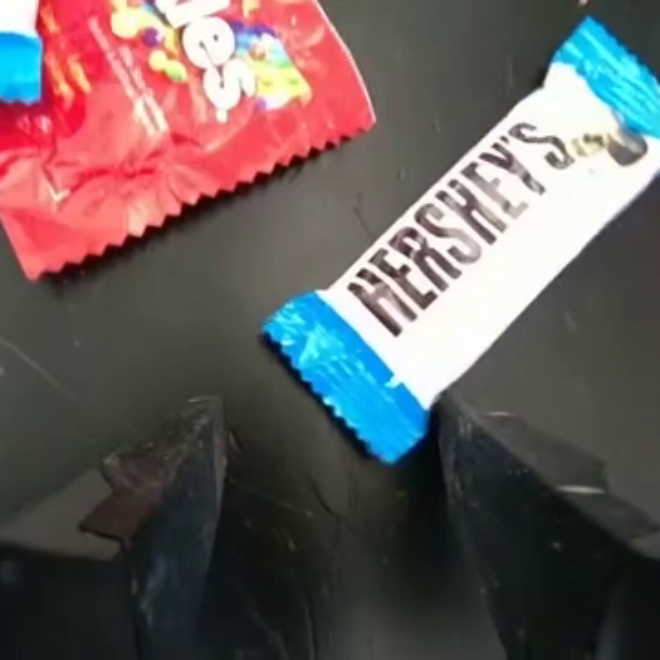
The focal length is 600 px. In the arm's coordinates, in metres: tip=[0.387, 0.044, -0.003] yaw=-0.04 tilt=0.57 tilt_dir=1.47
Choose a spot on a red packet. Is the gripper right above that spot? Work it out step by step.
Red packet: at (202, 88)
Spot straight below the gripper: (327, 427)
Gap right in the picture ≈ -0.025 m
Gap up in the picture ≈ 0.063 m
Picture right, in the arm's axes = (cos(yaw), sin(yaw)) = (cos(-0.04), sin(-0.04)) = (0.999, -0.040)
Picture up, in the arm's axes = (-sin(yaw), cos(yaw)) = (0.040, 0.999)
Move = gap right × picture right + gap up × picture up = -0.025 × (0.999, -0.040) + 0.063 × (0.040, 0.999) = (-0.022, 0.064) m
Target = tip + move = (0.387, 0.044) + (-0.022, 0.064) = (0.365, 0.108) m
Length of the move = √((-0.022)² + 0.064²) = 0.068 m
Lined up (within 0.02 m)? 0.068 ≥ 0.02, so no
